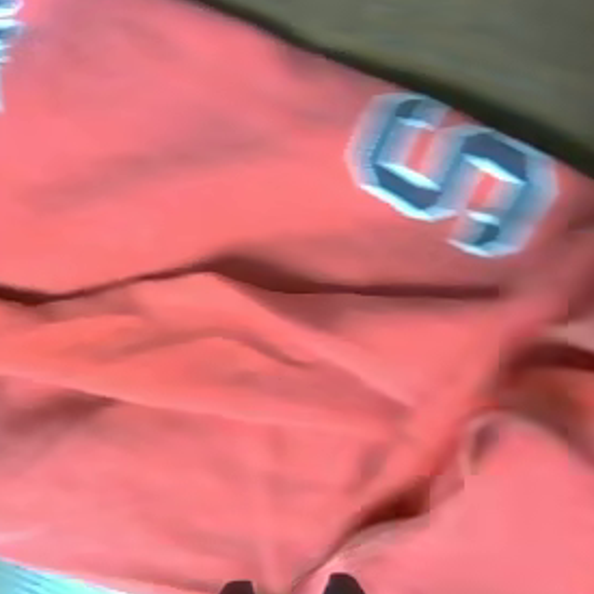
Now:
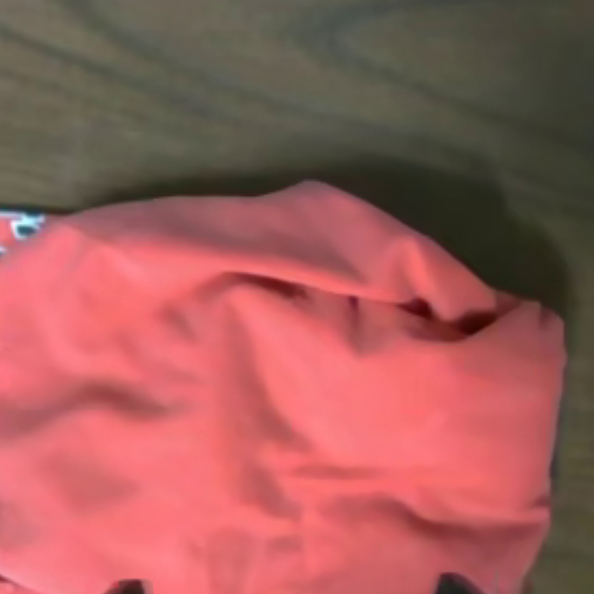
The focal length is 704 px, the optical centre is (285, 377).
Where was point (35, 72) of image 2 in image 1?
out of view
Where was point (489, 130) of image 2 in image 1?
out of view
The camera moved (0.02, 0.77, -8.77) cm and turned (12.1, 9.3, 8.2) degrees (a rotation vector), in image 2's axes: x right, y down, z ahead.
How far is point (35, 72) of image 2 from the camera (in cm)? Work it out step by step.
Match in image 1: out of view, so can't triangulate
Estimated depth ≈ 30.1 cm
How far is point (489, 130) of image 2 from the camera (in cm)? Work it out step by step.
Match in image 1: out of view, so can't triangulate
Estimated depth ≈ 29.5 cm
